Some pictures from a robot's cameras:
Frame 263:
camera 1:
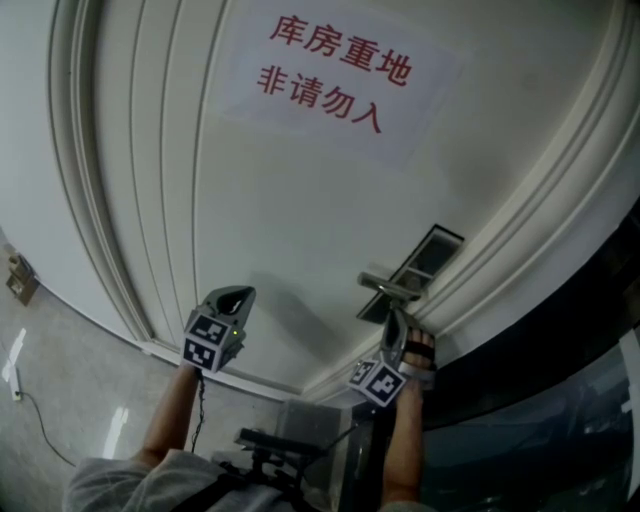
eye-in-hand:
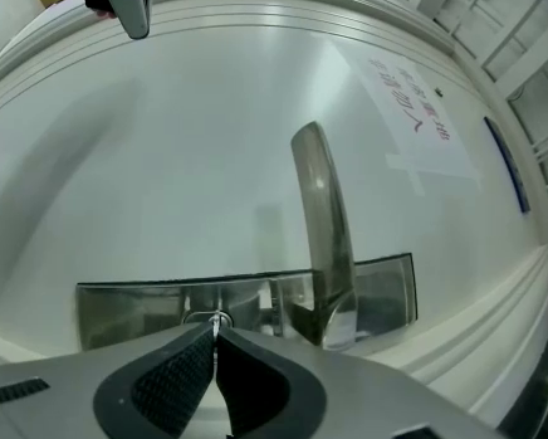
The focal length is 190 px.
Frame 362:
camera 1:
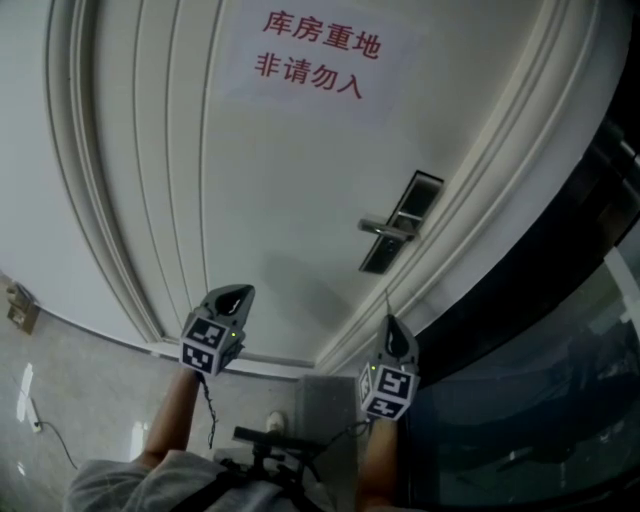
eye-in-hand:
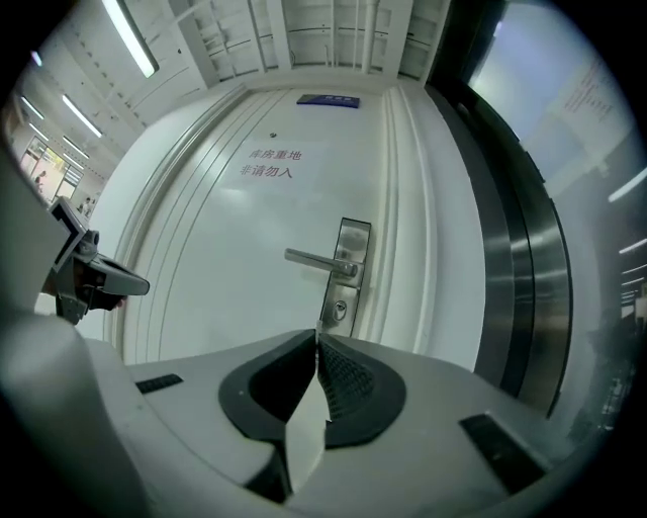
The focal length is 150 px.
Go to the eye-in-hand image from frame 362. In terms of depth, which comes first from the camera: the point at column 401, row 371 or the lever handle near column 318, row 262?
Looks like the point at column 401, row 371.

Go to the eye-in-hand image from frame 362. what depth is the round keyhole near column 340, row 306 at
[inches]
I'd estimate 11.8 inches.

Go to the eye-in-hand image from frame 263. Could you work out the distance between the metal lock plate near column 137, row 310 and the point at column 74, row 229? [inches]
Roughly 4.3 inches.

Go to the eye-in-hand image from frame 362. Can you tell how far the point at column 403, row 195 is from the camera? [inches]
I'd say 13.0 inches.

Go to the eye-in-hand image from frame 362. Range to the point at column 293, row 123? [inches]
Roughly 19.1 inches from the viewpoint.

